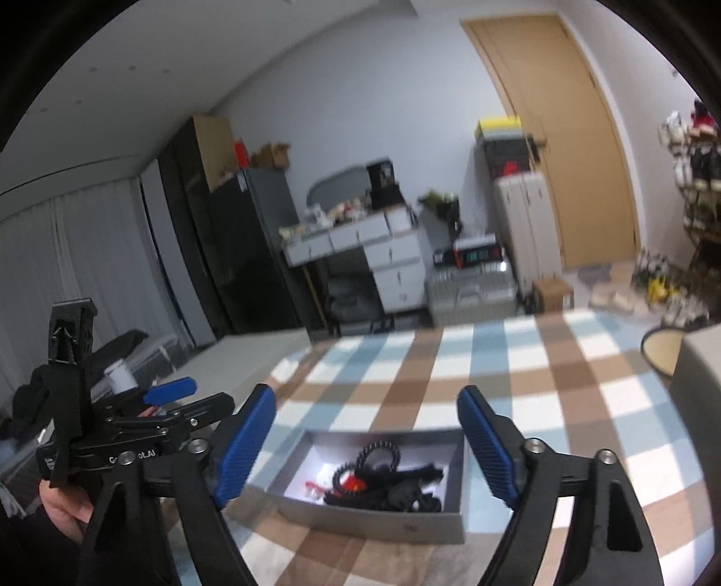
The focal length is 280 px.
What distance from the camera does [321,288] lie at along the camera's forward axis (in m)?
2.232

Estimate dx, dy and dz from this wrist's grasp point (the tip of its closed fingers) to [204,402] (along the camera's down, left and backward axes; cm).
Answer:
(2.5, 11.4, -3.2)

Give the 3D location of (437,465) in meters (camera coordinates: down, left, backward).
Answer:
(0.157, -0.072, -0.250)

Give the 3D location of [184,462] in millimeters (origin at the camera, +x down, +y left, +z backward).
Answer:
(45, 55, -61)

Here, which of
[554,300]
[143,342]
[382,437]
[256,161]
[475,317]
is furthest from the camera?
[256,161]

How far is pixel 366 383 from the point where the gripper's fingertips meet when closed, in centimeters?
35.5

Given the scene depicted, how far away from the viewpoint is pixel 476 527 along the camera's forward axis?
0.176 m

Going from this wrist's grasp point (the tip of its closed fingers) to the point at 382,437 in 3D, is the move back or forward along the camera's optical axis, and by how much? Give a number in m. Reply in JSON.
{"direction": "forward", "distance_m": 0.131}

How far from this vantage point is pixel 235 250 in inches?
81.38

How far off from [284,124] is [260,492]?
2592mm

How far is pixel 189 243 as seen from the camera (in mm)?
2322

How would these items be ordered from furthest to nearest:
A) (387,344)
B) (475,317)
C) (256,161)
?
(256,161)
(475,317)
(387,344)

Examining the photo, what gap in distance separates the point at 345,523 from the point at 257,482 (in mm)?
175

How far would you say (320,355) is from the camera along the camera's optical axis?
63.3 cm

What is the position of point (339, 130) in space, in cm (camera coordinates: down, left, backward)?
(-143.7, 22.4, -184.8)

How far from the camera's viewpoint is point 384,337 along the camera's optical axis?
630 millimetres

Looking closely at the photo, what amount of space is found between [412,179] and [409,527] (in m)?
2.040

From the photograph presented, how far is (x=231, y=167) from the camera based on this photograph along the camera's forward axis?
2.091 metres

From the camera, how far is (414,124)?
65.01 inches

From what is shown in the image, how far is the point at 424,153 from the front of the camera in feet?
5.666

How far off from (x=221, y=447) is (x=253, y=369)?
1.750 feet

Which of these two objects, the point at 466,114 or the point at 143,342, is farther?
the point at 143,342

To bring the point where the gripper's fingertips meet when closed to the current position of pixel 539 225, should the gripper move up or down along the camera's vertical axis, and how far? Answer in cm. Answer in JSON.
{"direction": "up", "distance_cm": 50.5}

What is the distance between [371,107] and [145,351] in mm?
2366

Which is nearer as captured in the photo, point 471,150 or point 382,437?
point 382,437

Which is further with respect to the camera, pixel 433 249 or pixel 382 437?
pixel 433 249

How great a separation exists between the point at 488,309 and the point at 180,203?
9.353 feet
